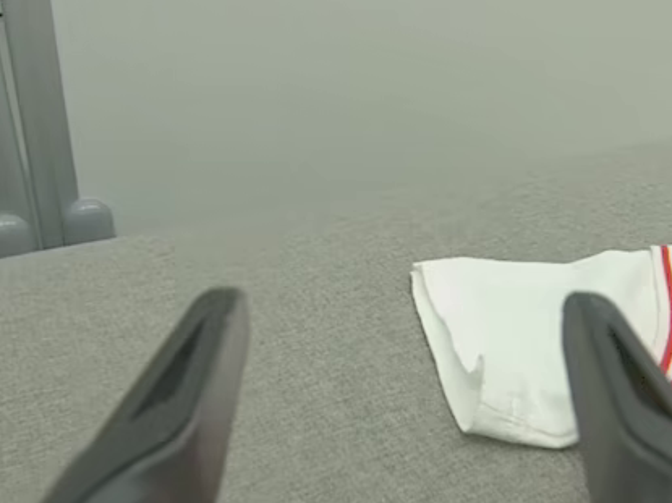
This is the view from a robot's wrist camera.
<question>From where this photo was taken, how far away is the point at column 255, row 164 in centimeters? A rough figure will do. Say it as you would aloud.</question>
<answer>seventy-six centimetres</answer>
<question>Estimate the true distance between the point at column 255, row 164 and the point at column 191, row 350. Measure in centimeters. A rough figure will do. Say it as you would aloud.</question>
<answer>sixty-eight centimetres</answer>
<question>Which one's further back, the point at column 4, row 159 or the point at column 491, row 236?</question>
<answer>the point at column 4, row 159</answer>
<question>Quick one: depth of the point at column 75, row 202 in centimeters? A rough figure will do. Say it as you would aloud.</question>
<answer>seventy centimetres</answer>
